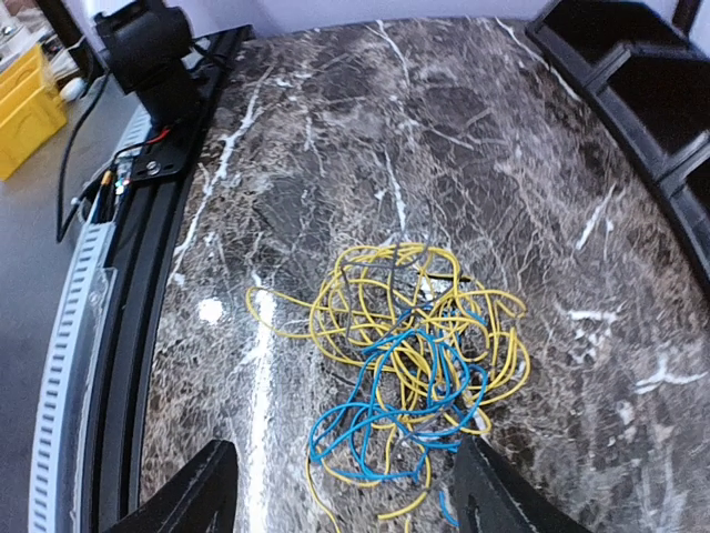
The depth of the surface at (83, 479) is 8.4 in.
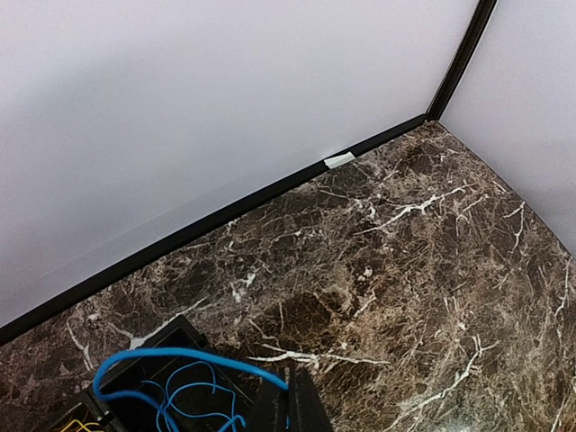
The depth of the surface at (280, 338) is 13.4 in.
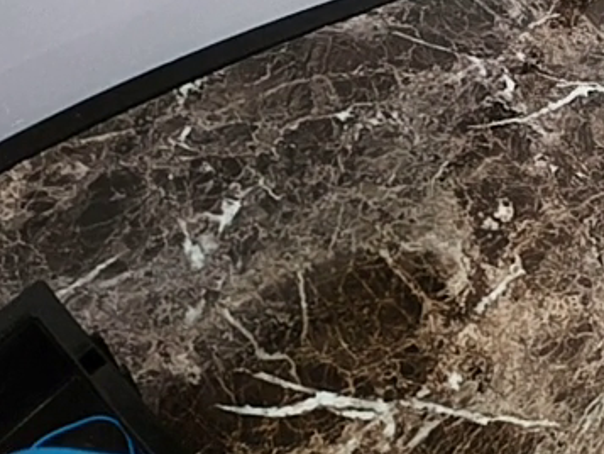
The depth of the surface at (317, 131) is 13.1 in.
